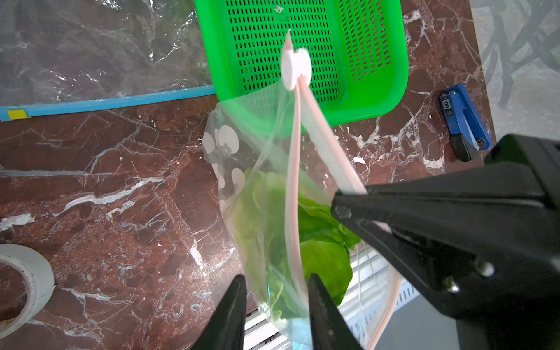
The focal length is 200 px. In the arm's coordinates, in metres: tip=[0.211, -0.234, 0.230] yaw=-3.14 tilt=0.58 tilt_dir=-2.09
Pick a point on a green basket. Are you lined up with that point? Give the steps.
Green basket: at (397, 76)
Spot straight below the gripper: (234, 213)
Offset right in the image ≈ 0.213 m
Offset up in the image ≈ 0.184 m
Image right, in the arm's axes = (cos(yaw), sin(yaw)) = (cos(-3.14), sin(-3.14)) = (-1.000, -0.002)
Image up, in the arm's axes = (-sin(yaw), cos(yaw)) = (0.002, -1.000)
Move = offset right * image right + offset up * image up = 0.213 * (-1.000, -0.002) + 0.184 * (0.002, -1.000) = (-0.213, -0.184) m
New position = tip + move = (0.211, -0.234) + (-0.213, -0.184) = (-0.002, -0.418) m
Length of the move = sqrt((-0.213)^2 + (-0.184)^2) = 0.281 m
Lined up (within 0.02 m)? 0.281 >= 0.02, so no
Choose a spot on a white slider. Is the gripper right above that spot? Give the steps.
White slider: at (295, 68)
Spot straight below the gripper: (234, 213)
Offset right in the image ≈ 0.003 m
Offset up in the image ≈ 0.093 m
Image right, in the arm's axes = (cos(yaw), sin(yaw)) = (cos(-3.14), sin(-3.14)) = (-1.000, -0.002)
Image up, in the arm's axes = (-sin(yaw), cos(yaw)) = (0.002, -1.000)
Move = offset right * image right + offset up * image up = 0.003 * (-1.000, -0.002) + 0.093 * (0.002, -1.000) = (-0.003, -0.093) m
New position = tip + move = (0.211, -0.234) + (-0.003, -0.093) = (0.208, -0.327) m
Length of the move = sqrt((-0.003)^2 + (-0.093)^2) = 0.093 m
Lined up (within 0.02 m)? 0.093 >= 0.02, so no
